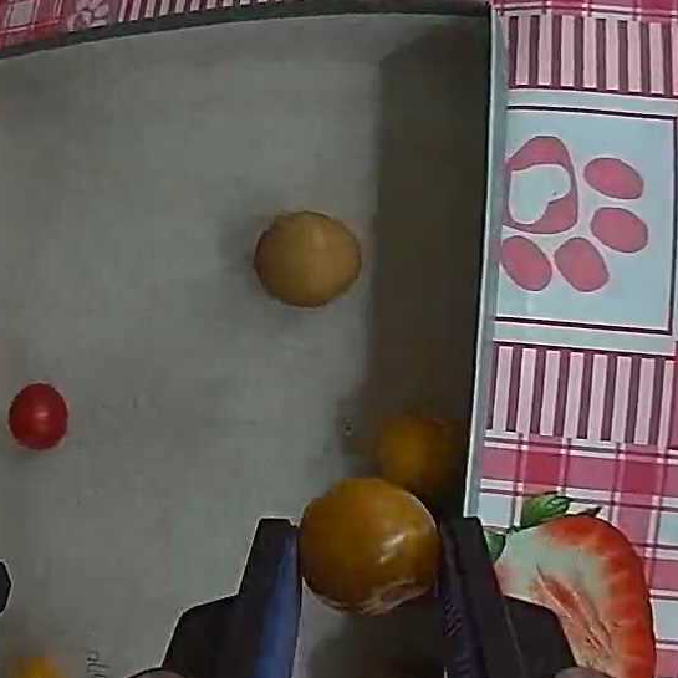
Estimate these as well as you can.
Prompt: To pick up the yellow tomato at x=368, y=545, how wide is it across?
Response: about 2.1 cm

